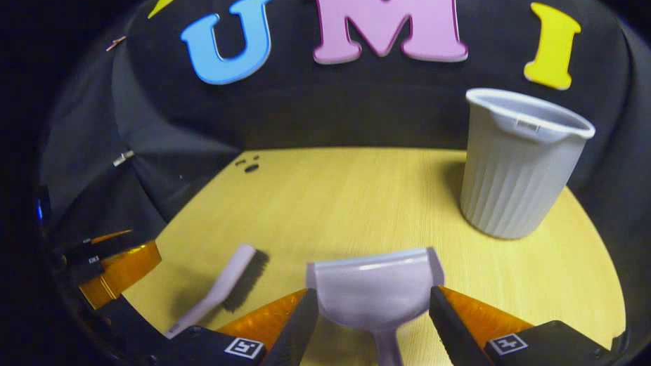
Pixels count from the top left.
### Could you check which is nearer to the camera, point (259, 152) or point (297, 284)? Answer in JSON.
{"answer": "point (297, 284)"}

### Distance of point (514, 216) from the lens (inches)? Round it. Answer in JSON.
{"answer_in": 10}

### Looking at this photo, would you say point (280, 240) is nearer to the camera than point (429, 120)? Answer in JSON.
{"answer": true}

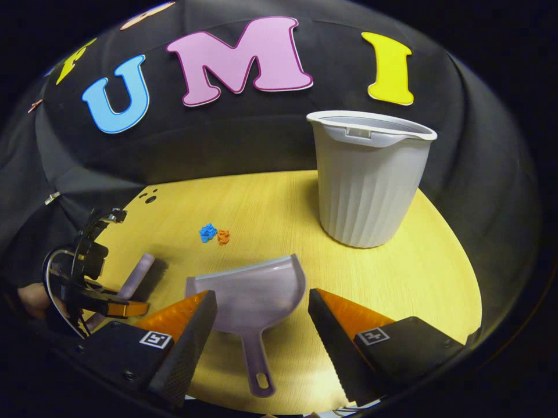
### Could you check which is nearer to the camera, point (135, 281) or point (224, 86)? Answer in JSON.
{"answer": "point (135, 281)"}

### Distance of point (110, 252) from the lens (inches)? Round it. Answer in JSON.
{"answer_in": 14}

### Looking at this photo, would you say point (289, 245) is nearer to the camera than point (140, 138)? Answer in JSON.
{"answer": true}

